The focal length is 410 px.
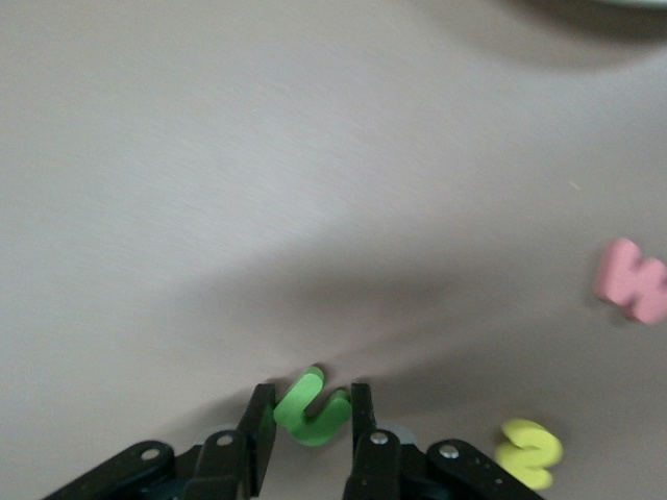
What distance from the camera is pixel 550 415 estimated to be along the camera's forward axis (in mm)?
169

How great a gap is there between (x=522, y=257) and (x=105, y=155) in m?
0.173

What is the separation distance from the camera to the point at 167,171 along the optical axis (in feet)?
0.522

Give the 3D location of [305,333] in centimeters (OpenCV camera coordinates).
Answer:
(-1.3, 3.2, 16.4)

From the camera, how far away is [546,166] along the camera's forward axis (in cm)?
16.4

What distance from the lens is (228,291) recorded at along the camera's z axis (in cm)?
16.2

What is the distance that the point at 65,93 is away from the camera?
0.157m

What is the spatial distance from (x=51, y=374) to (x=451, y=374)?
0.162 meters

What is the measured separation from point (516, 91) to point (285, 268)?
118mm

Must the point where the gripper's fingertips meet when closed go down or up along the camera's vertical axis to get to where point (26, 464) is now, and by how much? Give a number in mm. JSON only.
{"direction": "down", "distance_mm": 22}

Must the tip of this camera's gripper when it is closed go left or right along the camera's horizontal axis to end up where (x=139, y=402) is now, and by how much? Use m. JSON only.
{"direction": "left", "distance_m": 0.070}

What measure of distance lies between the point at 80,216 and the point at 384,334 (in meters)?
0.130

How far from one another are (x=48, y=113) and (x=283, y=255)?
0.108 meters

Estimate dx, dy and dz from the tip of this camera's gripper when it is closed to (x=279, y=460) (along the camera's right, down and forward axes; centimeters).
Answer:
(-1.3, 2.3, 0.1)

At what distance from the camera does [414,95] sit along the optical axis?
16.1 cm

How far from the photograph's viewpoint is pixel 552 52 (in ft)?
0.532

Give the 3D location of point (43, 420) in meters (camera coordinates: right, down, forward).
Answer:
(-0.118, 0.067, 0.161)

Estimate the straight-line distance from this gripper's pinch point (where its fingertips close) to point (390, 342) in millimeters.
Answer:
42

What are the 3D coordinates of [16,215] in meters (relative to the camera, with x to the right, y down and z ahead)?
(-0.127, -0.016, 0.158)

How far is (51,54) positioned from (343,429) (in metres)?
0.189

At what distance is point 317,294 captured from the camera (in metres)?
0.163

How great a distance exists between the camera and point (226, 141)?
0.160 meters

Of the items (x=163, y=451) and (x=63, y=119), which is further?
(x=63, y=119)

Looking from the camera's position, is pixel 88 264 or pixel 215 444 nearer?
pixel 215 444

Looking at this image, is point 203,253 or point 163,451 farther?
point 203,253
